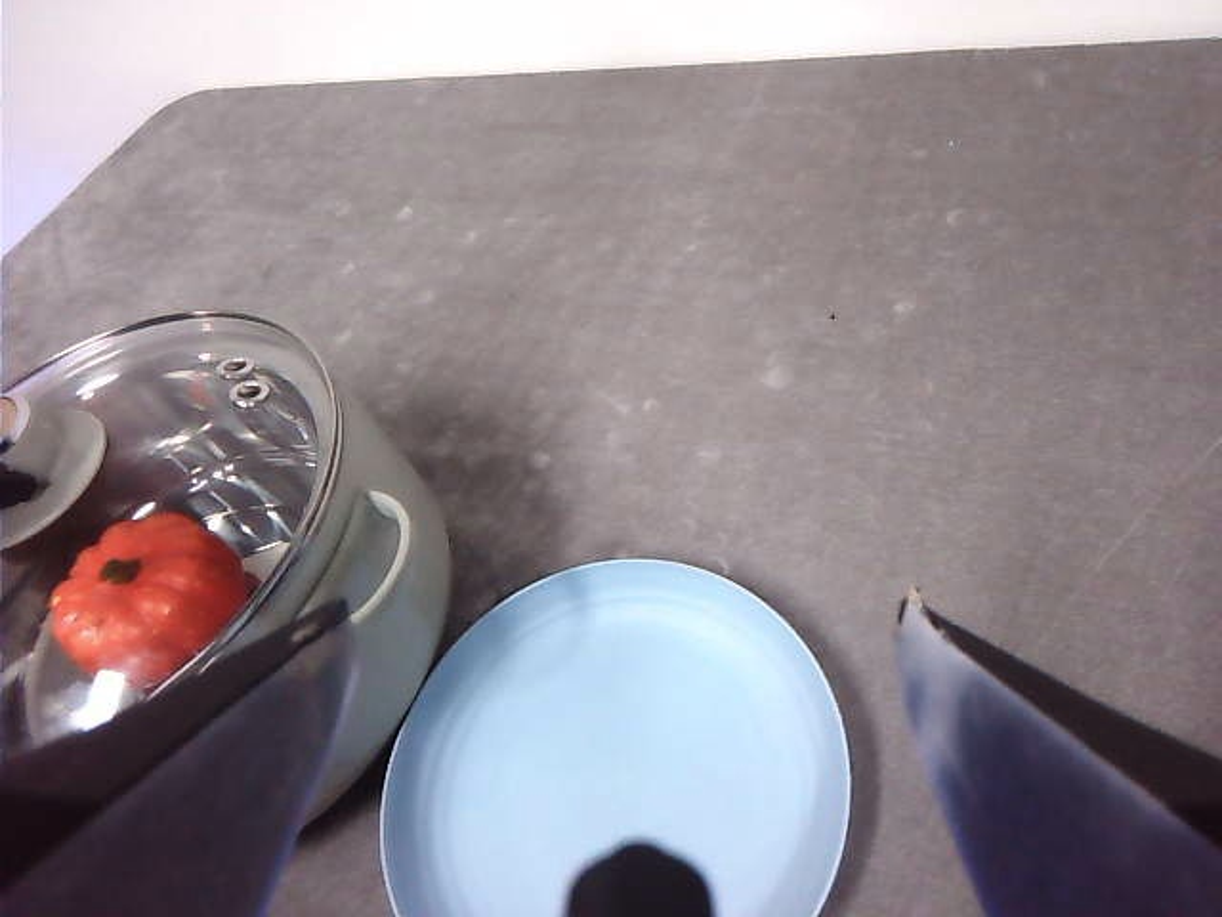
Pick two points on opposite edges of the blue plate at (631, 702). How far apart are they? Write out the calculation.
Actual size ~ 19.8 cm
Edges: (398, 738), (844, 738)
Size in the image = 844 - 398 = 446 px
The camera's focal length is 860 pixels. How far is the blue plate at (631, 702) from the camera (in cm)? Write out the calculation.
Depth = focal length * actual size / size in the image = 860 * 19.8 / 446 = 38.2 cm
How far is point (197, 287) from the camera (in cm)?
70.6
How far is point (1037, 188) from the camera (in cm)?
53.6
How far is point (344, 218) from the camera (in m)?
0.717
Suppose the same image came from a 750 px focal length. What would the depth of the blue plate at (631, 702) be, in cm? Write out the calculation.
Depth = focal length * actual size / size in the image = 750 * 19.8 / 446 = 33.3 cm
